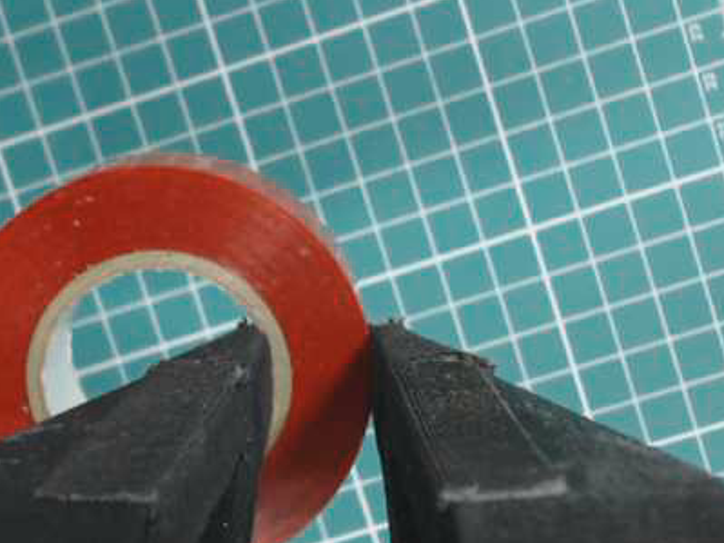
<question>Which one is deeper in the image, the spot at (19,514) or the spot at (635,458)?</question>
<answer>The spot at (635,458)</answer>
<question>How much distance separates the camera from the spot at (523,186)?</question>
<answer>233 mm</answer>
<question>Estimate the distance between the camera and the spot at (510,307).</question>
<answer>235 mm</answer>
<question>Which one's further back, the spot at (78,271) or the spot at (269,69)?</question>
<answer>The spot at (269,69)</answer>
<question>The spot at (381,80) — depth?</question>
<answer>234 mm</answer>
